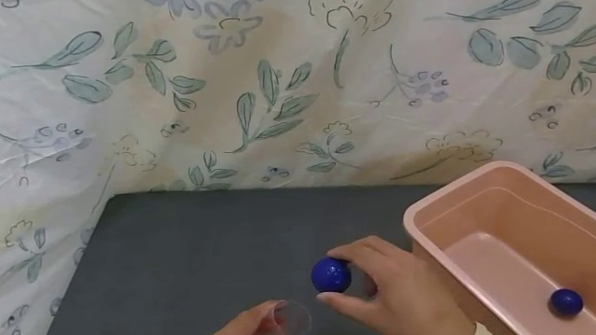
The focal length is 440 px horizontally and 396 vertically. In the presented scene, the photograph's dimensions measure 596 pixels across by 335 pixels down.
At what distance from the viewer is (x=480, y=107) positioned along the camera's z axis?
68.3cm

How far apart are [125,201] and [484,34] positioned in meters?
0.736

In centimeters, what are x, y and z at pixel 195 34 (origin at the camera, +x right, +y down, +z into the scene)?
(-13.2, -19.1, 56.6)

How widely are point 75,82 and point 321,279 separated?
0.421m

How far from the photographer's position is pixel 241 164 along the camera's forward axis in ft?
2.661

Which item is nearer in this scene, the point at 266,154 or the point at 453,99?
the point at 453,99

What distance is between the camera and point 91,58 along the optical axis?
0.560 m

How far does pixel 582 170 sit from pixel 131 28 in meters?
0.809

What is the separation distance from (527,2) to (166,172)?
26.82 inches

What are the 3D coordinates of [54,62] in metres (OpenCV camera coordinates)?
(-0.303, -0.145, 0.548)

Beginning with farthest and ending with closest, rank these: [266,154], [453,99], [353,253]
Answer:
[266,154], [453,99], [353,253]

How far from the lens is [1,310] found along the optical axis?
62.2 centimetres

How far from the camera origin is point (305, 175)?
33.68 inches

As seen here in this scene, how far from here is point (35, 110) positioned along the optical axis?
1.896ft

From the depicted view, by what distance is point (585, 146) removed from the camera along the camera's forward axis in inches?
29.40

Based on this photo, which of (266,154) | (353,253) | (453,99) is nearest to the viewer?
(353,253)

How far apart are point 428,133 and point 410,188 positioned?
20.6cm

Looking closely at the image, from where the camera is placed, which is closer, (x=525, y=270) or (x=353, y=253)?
(x=353, y=253)

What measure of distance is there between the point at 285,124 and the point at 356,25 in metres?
0.223

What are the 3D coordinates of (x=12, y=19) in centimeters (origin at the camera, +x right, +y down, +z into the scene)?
(-32.4, -18.6, 50.0)

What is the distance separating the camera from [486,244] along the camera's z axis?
2.471ft

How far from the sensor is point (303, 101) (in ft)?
2.184
